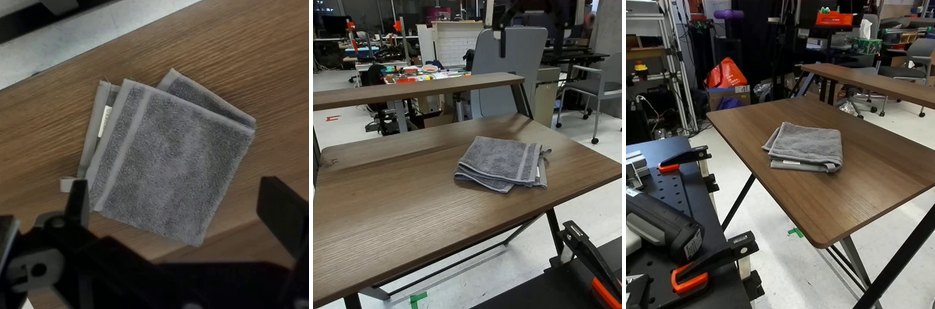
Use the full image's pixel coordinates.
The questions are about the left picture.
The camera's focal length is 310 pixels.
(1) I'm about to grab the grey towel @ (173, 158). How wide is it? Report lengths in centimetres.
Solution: 16.3 centimetres
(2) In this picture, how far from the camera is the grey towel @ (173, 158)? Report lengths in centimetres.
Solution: 36.4 centimetres
